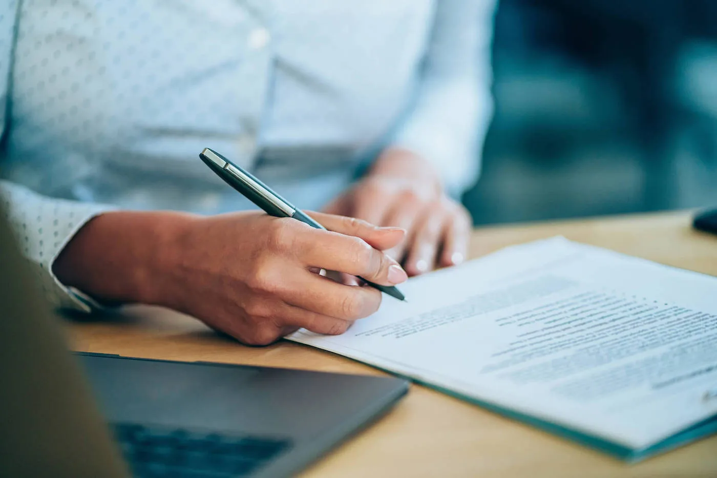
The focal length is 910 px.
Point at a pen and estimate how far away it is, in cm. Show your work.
Location: (268, 200)
Opposite edges: (202, 150), (404, 300)
Apparent span = sqrt((404 - 202)**2 + (300 - 150)**2) = 252 px
Physical span ~ 13.3 cm
Distance from the camera = focal length * physical span / apparent span = 910 * 13.3 / 252 = 48.0 cm
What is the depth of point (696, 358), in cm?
43.0
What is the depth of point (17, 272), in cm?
32.0
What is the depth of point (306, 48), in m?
0.711
